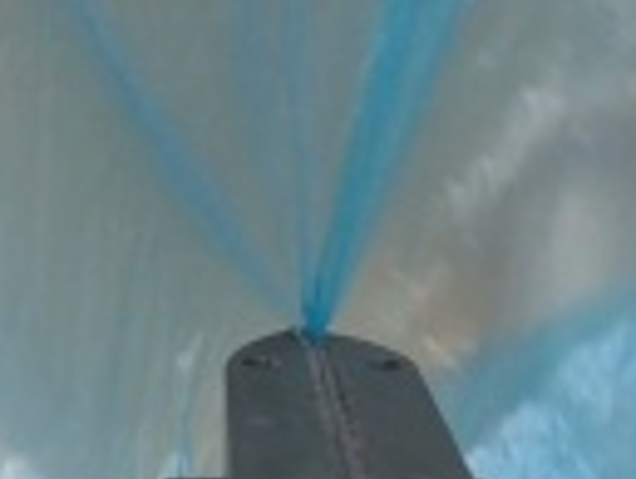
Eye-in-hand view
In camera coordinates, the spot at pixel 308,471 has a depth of 90 mm.
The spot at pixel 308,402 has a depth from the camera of 116 mm.
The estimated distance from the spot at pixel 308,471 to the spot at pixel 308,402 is 26 mm.
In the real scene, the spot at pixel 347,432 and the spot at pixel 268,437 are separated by 8 mm, point to point.
